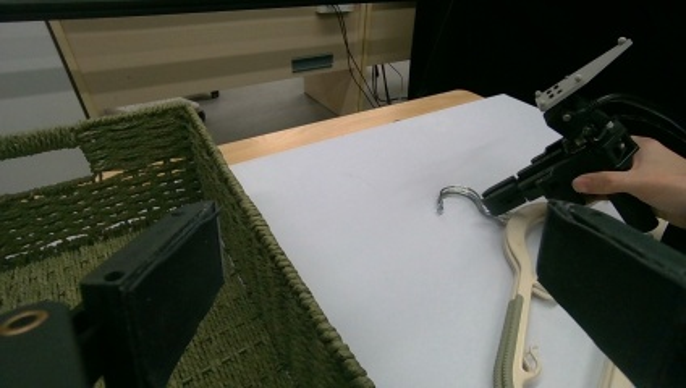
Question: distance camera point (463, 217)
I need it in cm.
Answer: The camera is 39.4 cm from point (463, 217).

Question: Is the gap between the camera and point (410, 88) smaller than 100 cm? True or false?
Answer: false

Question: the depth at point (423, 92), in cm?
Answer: The depth is 158.5 cm.

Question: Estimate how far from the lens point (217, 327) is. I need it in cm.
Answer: I'd estimate 26.7 cm.

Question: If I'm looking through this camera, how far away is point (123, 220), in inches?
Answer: About 13.4 in.

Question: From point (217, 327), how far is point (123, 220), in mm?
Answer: Estimated: 160 mm.

